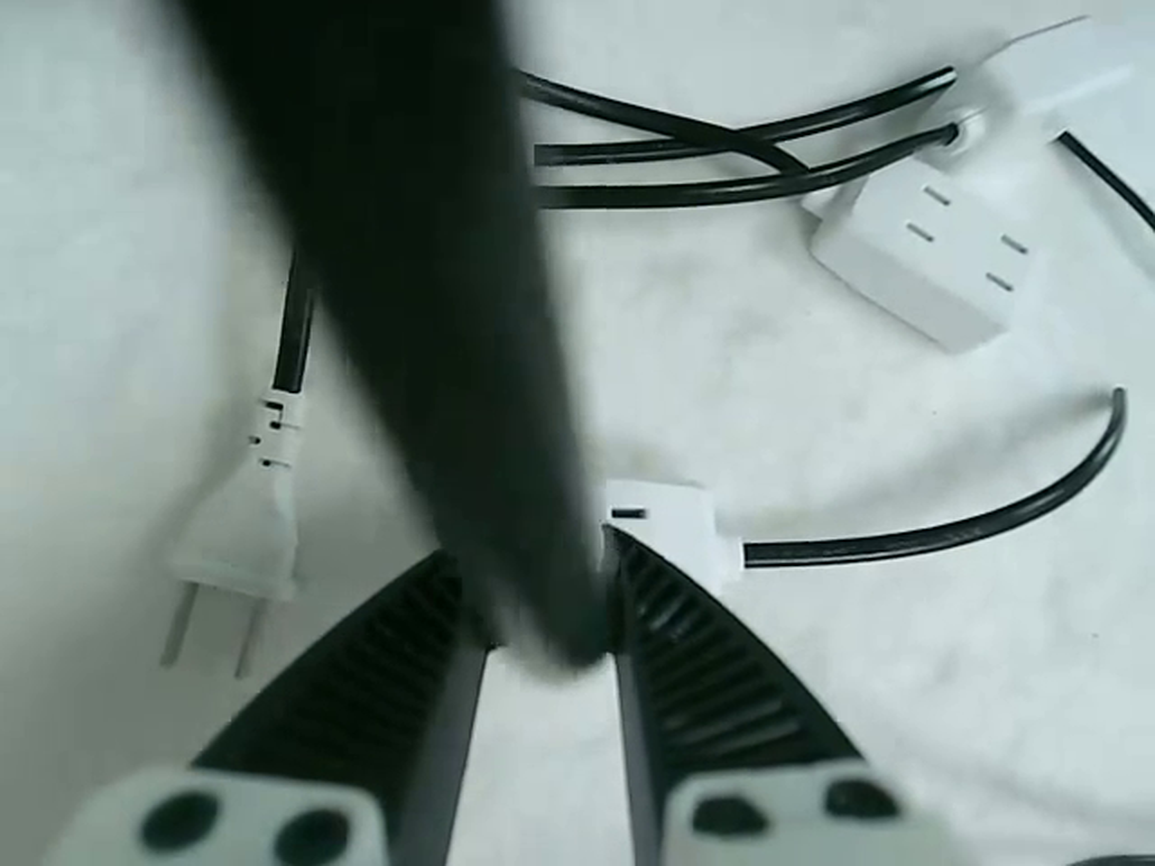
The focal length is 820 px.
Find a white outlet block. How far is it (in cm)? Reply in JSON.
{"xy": [926, 251], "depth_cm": 19.1}
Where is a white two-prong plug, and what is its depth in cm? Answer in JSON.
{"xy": [237, 536], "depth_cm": 15.8}
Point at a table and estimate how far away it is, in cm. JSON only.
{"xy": [109, 217], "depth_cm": 17.8}
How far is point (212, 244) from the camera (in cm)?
18.1
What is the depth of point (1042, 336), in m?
0.214
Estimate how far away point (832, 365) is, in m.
0.200
